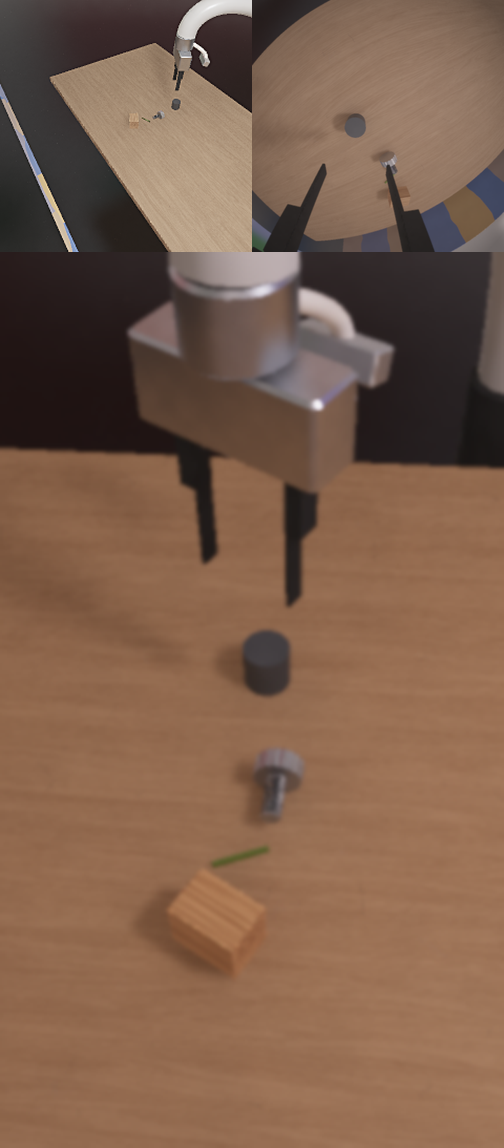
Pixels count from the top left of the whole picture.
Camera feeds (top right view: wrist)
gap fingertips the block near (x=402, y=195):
0.227 meters
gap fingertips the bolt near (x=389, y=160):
0.131 meters
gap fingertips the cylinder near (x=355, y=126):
0.102 meters
